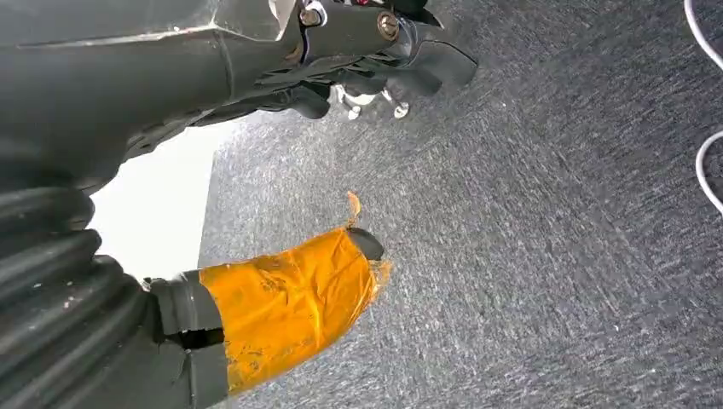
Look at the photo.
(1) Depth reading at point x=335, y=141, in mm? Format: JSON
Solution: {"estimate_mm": 1188}
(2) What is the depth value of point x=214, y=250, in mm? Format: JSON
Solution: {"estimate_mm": 1474}
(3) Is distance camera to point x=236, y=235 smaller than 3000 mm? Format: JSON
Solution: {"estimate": true}
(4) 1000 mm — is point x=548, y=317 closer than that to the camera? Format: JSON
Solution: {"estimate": true}
